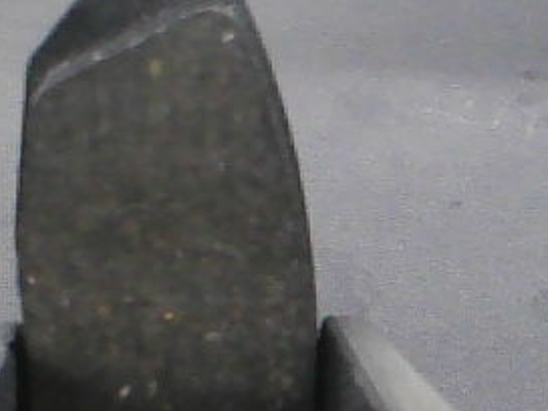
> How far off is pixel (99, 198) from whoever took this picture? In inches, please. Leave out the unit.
4.4
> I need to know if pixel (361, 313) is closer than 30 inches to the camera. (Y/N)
Y
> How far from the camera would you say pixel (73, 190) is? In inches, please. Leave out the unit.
4.4
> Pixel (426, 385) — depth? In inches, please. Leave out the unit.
4.4
